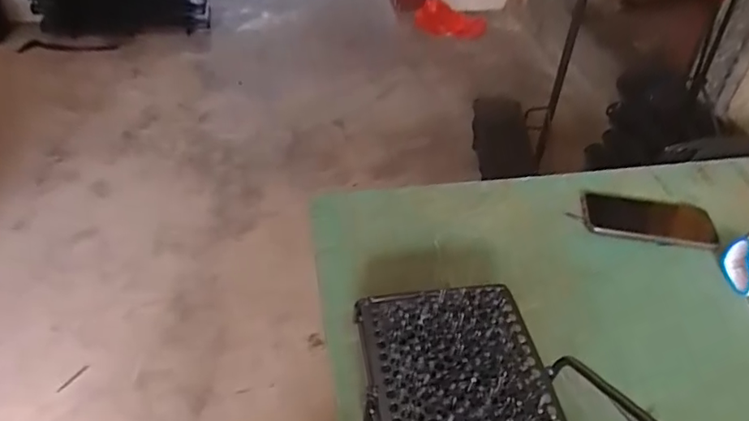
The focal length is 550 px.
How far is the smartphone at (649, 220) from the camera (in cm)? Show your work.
Edges: (581, 213), (715, 229)
Real size parallel to the image plane: about 16.9 cm
Size in the image = sqrt((715 - 581)^2 + (229 - 213)^2) = 135 px
Distance from the camera = focal length * real size / size in the image = 550 * 16.9 / 135 = 68.9 cm
